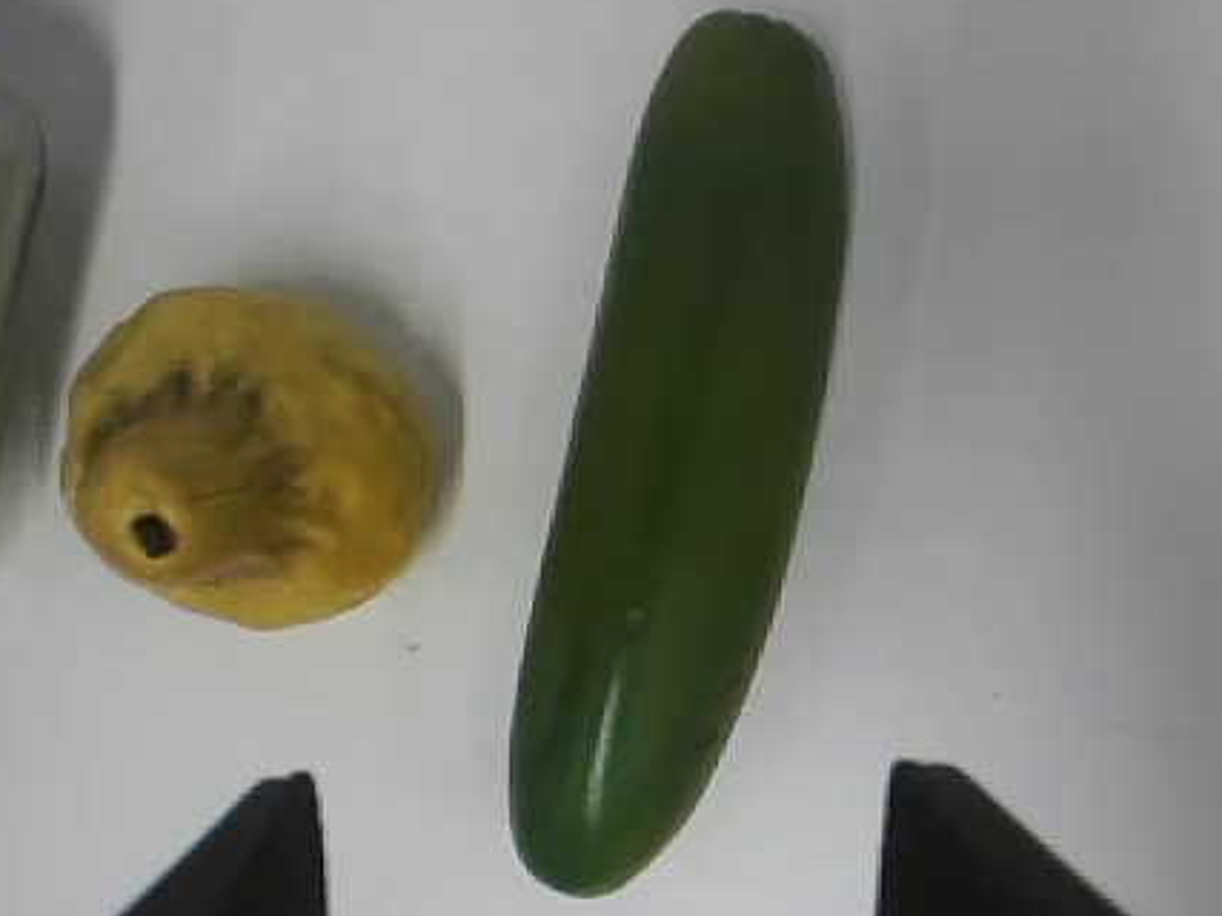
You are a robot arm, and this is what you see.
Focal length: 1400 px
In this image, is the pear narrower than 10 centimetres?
Yes
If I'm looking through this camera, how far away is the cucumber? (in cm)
26.3 centimetres
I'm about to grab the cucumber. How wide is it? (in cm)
4.7 centimetres
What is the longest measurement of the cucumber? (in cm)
17.3 centimetres
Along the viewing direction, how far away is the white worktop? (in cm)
28.2 centimetres
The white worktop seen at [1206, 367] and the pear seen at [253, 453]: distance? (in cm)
18.6 centimetres
